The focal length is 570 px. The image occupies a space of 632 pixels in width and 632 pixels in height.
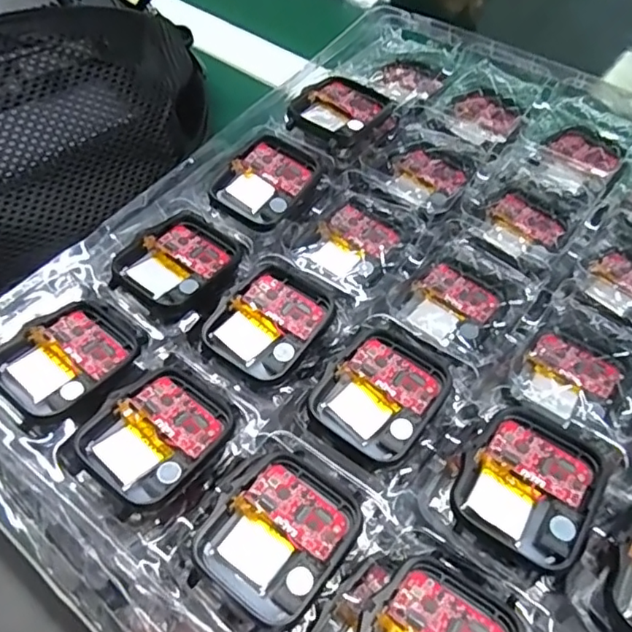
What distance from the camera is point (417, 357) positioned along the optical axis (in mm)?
202

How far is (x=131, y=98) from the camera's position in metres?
0.31

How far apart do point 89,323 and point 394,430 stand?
0.383 feet

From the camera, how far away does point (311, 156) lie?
0.25 m

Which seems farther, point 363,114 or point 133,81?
point 133,81

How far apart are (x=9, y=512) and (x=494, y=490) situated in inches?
6.95

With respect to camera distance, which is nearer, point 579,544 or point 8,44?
point 579,544

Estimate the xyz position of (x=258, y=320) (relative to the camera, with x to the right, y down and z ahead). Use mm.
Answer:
(-21, 2, 214)

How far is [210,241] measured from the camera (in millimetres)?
236

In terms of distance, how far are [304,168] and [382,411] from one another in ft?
0.39

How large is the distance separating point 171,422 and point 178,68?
0.25 m

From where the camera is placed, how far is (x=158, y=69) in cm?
32.7

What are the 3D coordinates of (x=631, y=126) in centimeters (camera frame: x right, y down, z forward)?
(14.9, -8.9, 26.9)

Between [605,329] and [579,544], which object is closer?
[579,544]

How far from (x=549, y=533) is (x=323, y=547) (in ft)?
0.21

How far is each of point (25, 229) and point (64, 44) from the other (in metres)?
0.09

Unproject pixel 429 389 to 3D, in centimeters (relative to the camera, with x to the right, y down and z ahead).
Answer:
(3.9, 2.5, 19.5)

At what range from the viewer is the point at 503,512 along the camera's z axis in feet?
0.56

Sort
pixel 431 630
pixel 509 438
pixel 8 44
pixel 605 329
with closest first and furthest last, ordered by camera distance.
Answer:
pixel 431 630 → pixel 509 438 → pixel 605 329 → pixel 8 44

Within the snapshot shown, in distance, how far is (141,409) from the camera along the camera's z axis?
18.8cm

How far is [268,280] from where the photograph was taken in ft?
0.72

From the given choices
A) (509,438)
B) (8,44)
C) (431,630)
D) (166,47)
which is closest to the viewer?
(431,630)

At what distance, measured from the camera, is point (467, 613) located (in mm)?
155
